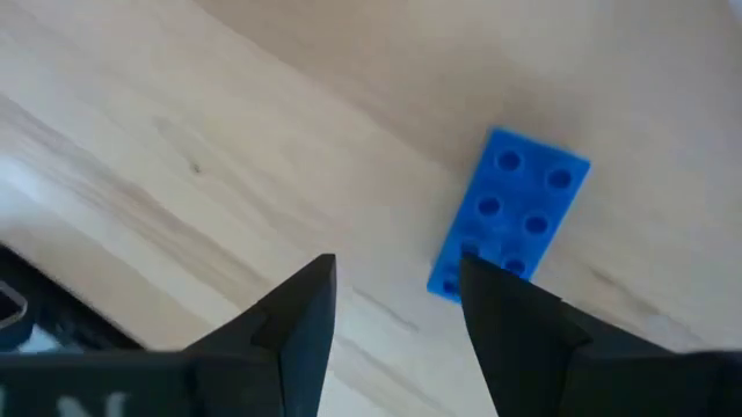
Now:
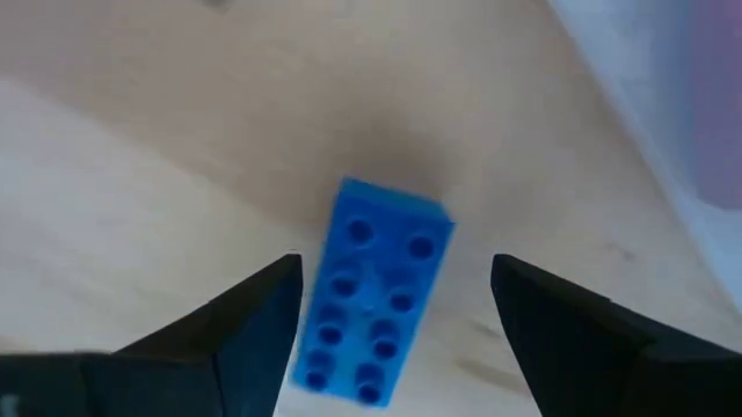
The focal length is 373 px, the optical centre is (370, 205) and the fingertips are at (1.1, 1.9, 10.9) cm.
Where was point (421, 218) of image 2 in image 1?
[562, 154]
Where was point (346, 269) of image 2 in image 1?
[491, 192]
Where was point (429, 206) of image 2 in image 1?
[564, 153]
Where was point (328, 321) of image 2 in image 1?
[470, 235]
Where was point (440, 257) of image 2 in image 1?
[576, 188]
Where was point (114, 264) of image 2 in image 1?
[288, 187]
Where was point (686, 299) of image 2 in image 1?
out of view
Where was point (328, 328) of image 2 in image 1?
[469, 242]
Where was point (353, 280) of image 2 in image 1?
[496, 201]
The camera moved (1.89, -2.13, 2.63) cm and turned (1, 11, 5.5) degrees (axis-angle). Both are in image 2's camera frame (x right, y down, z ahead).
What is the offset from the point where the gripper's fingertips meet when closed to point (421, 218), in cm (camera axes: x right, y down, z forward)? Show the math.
Same point in image 1: (562, 154)
Lens distortion: small
Without the rotation = (562, 154) rotated by (-1, -11, -5.5) degrees = (474, 151)
Disparity in y = 151 − 218 = -67 px
Pixels from centre = 151 − 205 = -54 px
Depth = (focal length × move down − pixels from centre × move ahead) / disparity = (373 × (-2.13) − (-54) × 2.63) / (-67) = (-794.49 − (-142.02)) / (-67) = -652.47 / (-67) = 9.7 cm
Right of the camera = (x − centre x) × depth / focal length = (421 − 370) × 9.7 / 373 = 1.3 cm
Down from the camera = (y − centre y) × depth / focal length = (218 − 205) × 9.7 / 373 = 0.3 cm
Offset = (right, down, depth) − fingertips = (1.3, 0.3, 9.7) − (1.1, 1.9, 10.9) = (0.2, -1.6, -1.2) cm
Between the fingers? no
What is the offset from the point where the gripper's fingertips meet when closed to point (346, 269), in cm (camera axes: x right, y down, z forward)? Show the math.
Same point in image 1: (491, 192)
Lens distortion: small
Without the rotation = (491, 192) rotated by (-1, -11, -5.5) degrees = (414, 191)
Disparity in y = 191 − 269 = -78 px
Pixels from centre = 191 − 205 = -14 px
Depth = (focal length × move down − pixels from centre × move ahead) / disparity = (373 × (-2.13) − (-14) × 2.63) / (-78) = (-794.49 − (-36.82)) / (-78) = -757.67 / (-78) = 9.7 cm
Right of the camera = (x − centre x) × depth / focal length = (346 − 370) × 9.7 / 373 = -0.6 cm
Down from the camera = (y − centre y) × depth / focal length = (269 − 205) × 9.7 / 373 = 1.7 cm
Offset = (right, down, depth) − fingertips = (-0.6, 1.7, 9.7) − (1.1, 1.9, 10.9) = (-1.7, -0.2, -1.2) cm
Between the fingers? yes
